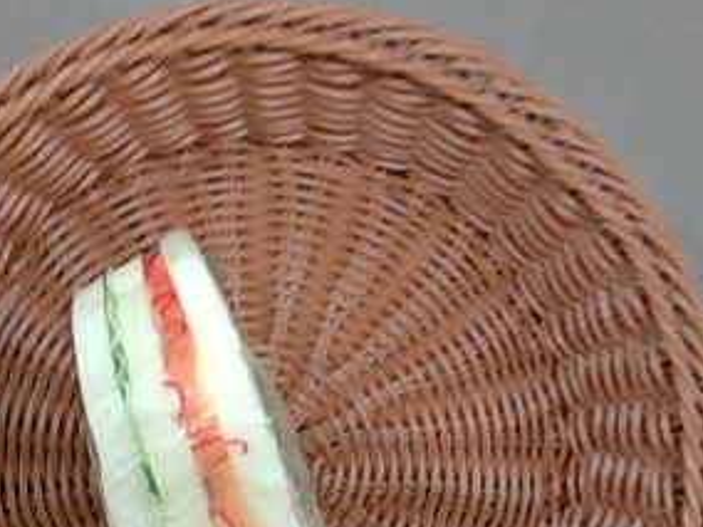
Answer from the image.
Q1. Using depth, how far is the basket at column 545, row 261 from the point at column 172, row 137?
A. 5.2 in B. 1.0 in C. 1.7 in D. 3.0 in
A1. A

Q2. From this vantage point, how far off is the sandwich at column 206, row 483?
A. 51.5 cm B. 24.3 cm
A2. B

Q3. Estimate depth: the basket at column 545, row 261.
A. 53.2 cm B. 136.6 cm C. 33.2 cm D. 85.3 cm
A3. C

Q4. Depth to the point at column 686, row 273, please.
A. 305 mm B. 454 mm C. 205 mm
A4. A

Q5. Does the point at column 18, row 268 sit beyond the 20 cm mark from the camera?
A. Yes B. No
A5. A

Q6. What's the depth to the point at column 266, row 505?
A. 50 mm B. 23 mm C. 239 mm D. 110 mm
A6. C

